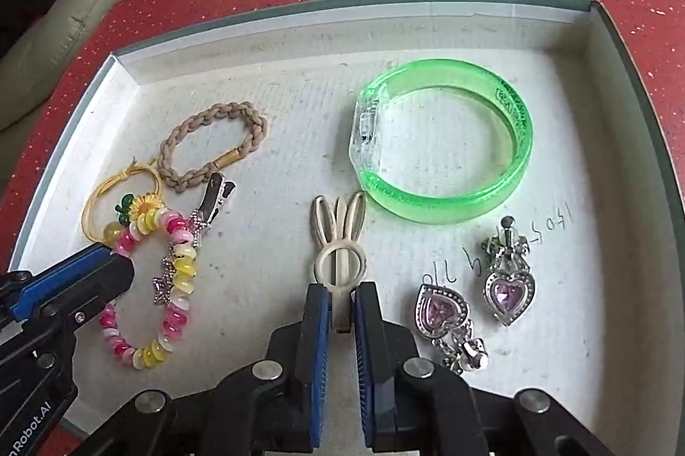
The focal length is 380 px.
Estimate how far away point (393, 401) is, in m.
0.073
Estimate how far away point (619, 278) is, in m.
0.108
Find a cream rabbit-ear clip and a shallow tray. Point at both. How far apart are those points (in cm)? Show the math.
Cream rabbit-ear clip: pixel (339, 236), depth ~ 14.2 cm
Shallow tray: pixel (651, 174), depth ~ 10.1 cm
Difference in the image plane ~ 11.3 cm
Depth difference = 14.2 - 10.1 = 4.1 cm
Straight-line distance = sqrt(difference in the image plane**2 + depth difference**2) = sqrt(11.3**2 + 4.1**2) = 12.0 cm
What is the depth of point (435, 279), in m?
0.127
